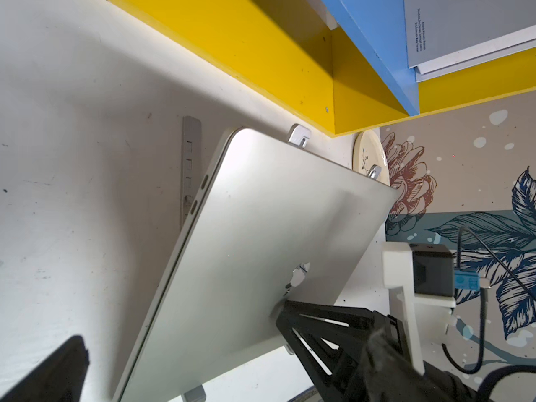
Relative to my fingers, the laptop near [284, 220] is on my right.
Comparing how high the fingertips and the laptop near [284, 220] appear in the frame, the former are lower.
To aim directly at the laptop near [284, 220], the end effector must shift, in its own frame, down.
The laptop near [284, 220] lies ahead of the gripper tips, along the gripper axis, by 115 millimeters.
